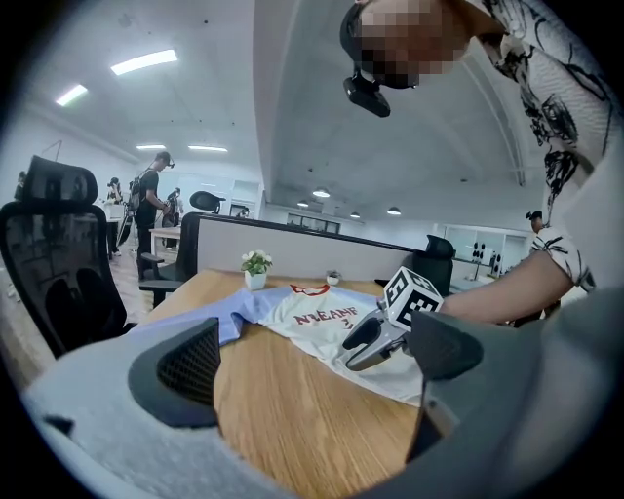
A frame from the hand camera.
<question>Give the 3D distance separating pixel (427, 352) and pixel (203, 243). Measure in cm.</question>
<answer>The distance is about 81.2 cm.</answer>
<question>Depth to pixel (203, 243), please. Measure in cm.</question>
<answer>59.7 cm, roughly.</answer>
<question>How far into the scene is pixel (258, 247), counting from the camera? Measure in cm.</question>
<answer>68.5 cm, roughly.</answer>
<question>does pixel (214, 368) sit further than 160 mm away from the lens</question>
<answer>No</answer>
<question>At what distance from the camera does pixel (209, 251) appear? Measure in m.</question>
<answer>It's about 0.612 m away.</answer>
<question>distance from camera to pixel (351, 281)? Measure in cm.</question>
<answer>Maybe 86.4 cm.</answer>
